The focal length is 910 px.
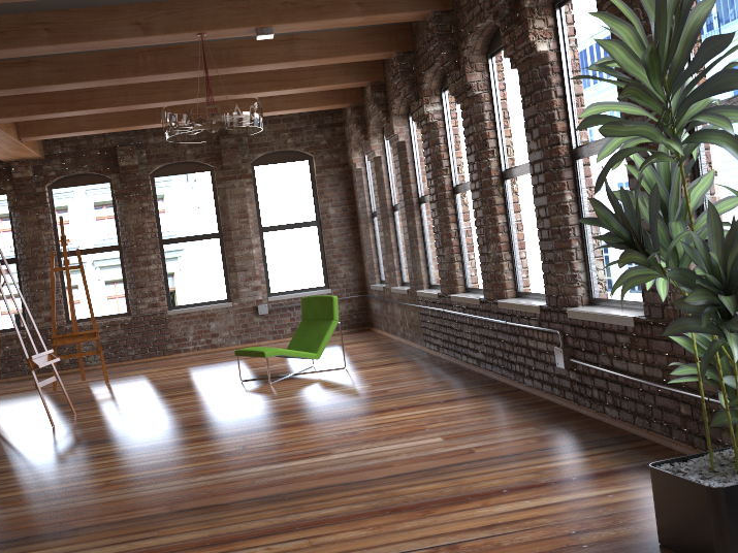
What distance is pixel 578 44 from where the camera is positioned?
5.85 m

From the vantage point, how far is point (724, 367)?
3.45 meters

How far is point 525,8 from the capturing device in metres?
6.03

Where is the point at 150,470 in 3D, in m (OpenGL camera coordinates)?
(-1.42, -1.27, -5.92)

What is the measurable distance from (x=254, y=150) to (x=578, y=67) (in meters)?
8.22

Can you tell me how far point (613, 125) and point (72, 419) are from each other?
6862 millimetres

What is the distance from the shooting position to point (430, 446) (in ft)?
18.5

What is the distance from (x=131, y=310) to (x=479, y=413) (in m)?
8.09

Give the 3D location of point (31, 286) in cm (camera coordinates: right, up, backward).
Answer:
(-484, -14, -1302)

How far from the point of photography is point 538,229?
6.47 meters

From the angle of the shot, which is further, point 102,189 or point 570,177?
point 102,189

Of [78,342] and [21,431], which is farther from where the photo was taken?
[78,342]

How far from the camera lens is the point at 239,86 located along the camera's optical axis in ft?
33.4

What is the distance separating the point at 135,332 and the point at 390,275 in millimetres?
3998

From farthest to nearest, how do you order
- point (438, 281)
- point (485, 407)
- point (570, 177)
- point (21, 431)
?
point (438, 281), point (21, 431), point (485, 407), point (570, 177)

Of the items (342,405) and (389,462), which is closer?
(389,462)

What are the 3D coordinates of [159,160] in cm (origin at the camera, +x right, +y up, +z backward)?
(-306, 169, -1327)

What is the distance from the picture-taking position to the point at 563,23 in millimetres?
6014

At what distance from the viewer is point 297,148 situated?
13.6 meters

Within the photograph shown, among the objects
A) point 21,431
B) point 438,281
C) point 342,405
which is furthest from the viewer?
point 438,281

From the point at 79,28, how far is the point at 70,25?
0.07 m

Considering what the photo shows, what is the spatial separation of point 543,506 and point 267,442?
2666mm

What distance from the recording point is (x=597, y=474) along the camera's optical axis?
4.58m
